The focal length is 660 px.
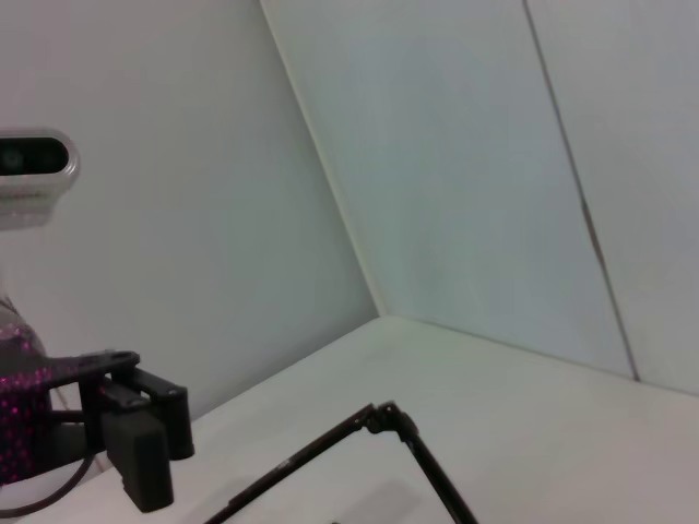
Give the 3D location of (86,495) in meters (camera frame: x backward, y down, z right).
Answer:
(-0.674, 0.233, -0.272)

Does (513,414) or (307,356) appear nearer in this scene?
(513,414)

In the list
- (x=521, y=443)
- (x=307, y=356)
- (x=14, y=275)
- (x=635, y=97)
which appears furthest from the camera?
(x=307, y=356)

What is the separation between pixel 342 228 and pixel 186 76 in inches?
9.73

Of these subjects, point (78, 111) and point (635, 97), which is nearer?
point (635, 97)

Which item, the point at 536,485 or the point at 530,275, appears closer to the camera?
the point at 536,485

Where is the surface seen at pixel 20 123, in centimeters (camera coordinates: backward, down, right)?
(-63.2, -13.3, -31.9)

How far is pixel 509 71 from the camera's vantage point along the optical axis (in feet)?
1.542

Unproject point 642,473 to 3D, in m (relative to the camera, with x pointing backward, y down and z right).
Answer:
(-0.433, 0.136, 0.185)

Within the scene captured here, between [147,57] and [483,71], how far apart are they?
361 mm

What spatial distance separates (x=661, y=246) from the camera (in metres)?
0.442

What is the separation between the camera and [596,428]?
491mm

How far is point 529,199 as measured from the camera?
0.522m

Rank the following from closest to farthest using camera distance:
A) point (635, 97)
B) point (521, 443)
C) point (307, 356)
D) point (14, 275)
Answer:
1. point (635, 97)
2. point (521, 443)
3. point (14, 275)
4. point (307, 356)

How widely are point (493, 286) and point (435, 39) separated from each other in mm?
233

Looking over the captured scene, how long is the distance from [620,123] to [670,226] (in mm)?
74

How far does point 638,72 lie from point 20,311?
58.4 cm

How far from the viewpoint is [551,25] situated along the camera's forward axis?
1.388 feet

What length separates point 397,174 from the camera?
26.07 inches

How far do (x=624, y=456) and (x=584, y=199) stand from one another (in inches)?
7.08

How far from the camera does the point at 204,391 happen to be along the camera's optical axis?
2.480ft

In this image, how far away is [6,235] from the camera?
0.641 m

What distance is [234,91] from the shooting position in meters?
0.720
